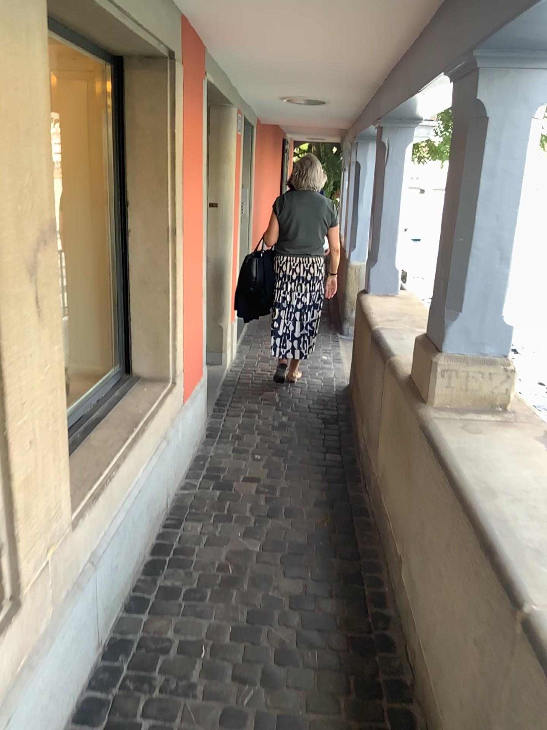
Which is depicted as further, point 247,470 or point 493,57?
point 247,470

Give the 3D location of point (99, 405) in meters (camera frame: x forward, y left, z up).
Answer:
(2.40, 0.68, -0.19)

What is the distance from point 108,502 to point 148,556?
55 cm

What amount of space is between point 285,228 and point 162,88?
1.85 m

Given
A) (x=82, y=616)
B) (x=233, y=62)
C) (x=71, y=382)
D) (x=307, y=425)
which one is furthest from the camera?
(x=307, y=425)

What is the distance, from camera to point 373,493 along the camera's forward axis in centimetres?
293

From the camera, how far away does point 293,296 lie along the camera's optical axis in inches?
169

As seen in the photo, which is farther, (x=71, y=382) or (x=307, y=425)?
(x=307, y=425)

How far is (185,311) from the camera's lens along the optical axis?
9.92 ft

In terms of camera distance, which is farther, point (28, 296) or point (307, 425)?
point (307, 425)

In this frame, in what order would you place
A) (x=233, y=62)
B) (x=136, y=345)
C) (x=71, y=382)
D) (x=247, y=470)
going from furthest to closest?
(x=233, y=62) > (x=247, y=470) > (x=136, y=345) > (x=71, y=382)

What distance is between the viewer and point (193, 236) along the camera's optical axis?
3.05m

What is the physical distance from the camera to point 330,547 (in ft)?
8.26

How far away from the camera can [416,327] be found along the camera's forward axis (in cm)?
314

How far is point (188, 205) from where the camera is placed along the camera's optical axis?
9.67 feet

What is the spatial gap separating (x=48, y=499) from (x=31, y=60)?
974mm

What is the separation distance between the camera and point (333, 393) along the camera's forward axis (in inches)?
174

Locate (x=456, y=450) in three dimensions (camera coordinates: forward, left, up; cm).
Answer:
(176, -53, -27)

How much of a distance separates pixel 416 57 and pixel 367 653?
231 cm

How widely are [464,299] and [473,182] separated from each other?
378 mm

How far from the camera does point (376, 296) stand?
3.88m

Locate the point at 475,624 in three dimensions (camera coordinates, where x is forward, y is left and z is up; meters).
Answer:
(1.35, -0.45, -0.59)

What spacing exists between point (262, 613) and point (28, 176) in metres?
1.59
